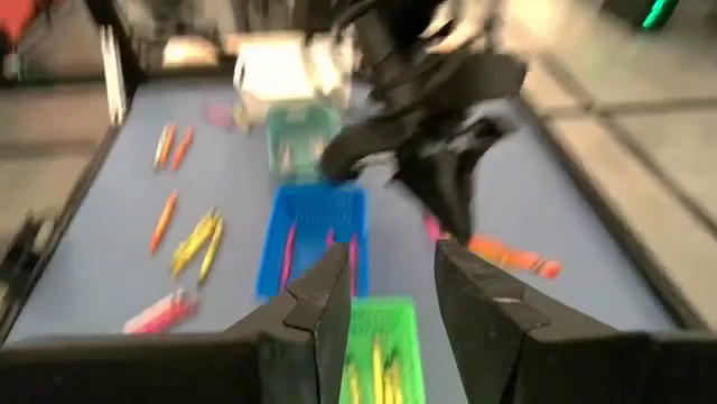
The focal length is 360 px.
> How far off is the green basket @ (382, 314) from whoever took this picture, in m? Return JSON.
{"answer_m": 0.357}
